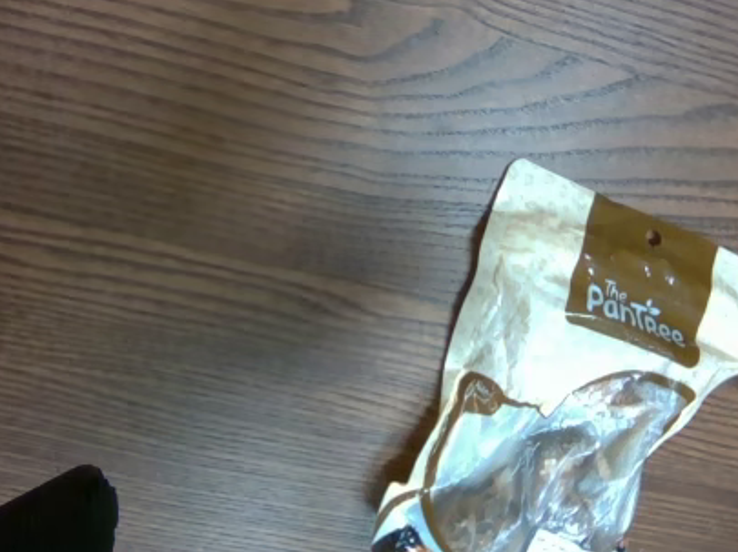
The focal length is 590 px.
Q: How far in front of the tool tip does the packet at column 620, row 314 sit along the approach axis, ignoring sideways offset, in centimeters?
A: Around 16.6 centimeters forward.
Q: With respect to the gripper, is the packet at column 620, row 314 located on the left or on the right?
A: The packet at column 620, row 314? right.
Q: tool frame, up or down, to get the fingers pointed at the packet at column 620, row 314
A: Shift down.
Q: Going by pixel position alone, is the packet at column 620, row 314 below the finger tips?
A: No.
